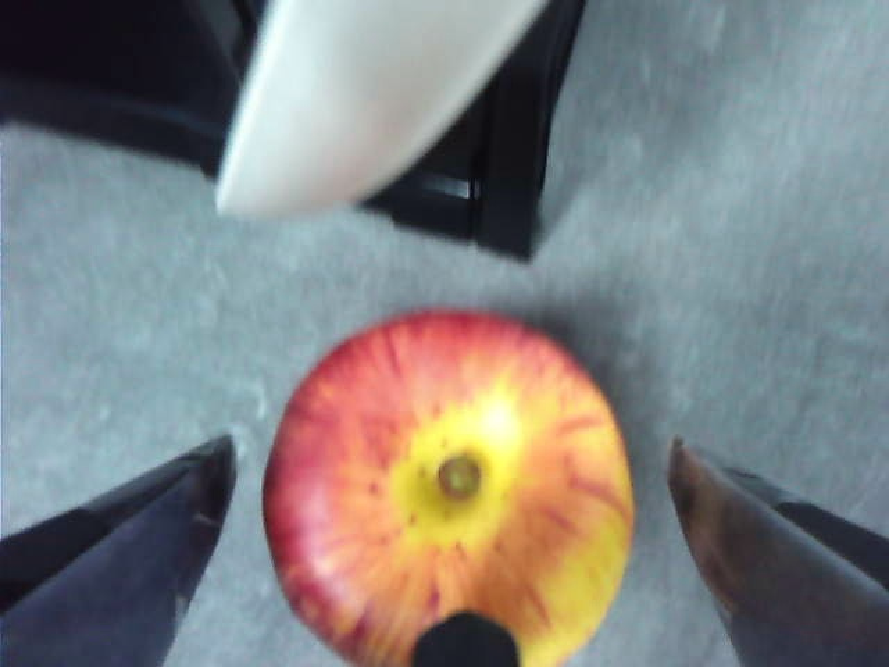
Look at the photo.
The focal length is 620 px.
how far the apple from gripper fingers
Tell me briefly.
1.1 in, roughly.
